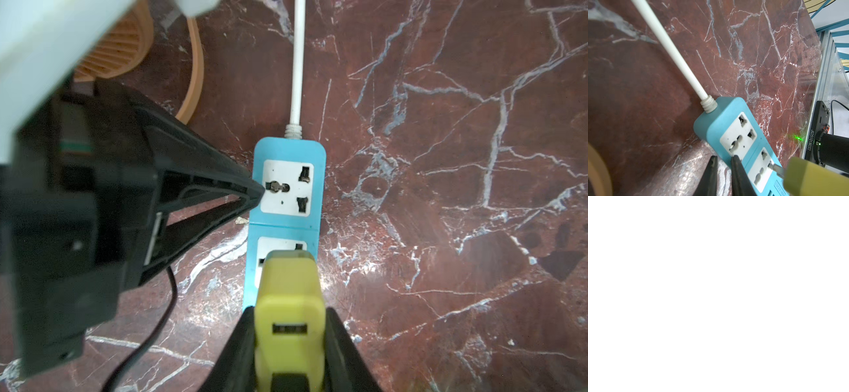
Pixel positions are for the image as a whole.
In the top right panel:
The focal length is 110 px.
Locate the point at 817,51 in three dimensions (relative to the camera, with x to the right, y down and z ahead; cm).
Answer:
(25.7, -11.3, 27.3)

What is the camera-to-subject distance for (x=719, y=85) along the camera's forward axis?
0.126m

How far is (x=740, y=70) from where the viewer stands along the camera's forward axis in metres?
0.142

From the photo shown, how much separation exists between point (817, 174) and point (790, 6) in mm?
261

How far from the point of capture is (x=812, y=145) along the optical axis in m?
0.233

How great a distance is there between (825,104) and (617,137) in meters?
0.428

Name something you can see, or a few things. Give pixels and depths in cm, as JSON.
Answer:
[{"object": "metal prong", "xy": [774, 167], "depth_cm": 11.6}]

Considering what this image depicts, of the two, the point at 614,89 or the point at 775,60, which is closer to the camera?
the point at 614,89

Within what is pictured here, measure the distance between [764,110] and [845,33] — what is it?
1.277 feet

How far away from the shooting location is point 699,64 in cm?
11.4

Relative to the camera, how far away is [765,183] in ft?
0.384

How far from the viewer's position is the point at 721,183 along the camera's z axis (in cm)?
12.7

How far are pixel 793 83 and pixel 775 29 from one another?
100 mm

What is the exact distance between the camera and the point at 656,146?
9.5 centimetres

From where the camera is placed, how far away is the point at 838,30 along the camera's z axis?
0.309 m

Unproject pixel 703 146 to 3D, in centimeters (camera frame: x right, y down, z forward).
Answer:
(-1.6, 4.7, 11.6)

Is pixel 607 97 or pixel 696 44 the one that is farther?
pixel 696 44

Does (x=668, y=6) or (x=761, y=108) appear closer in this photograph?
(x=668, y=6)
